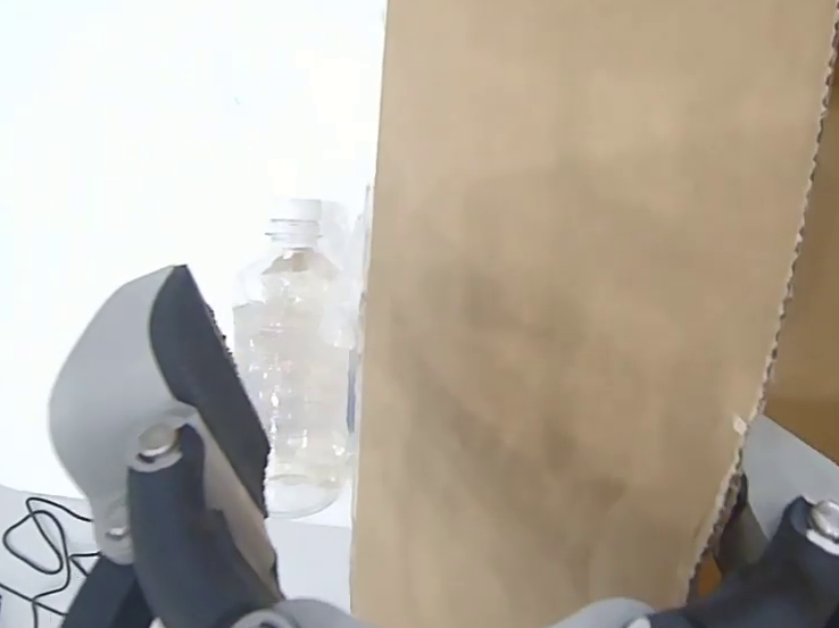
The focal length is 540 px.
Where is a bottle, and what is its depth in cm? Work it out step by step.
Pixel: (291, 354)
Edges: (272, 218), (316, 511)
Span in pixels = √((316 - 272)² + (511 - 218)²) = 296 px
Physical span ≈ 19.8 cm
Distance from the camera = focal length · physical span / span in pixels = 540 · 19.8 / 296 = 36.1 cm
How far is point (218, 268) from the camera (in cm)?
34.9
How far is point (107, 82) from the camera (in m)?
0.34
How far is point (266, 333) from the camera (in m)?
0.35
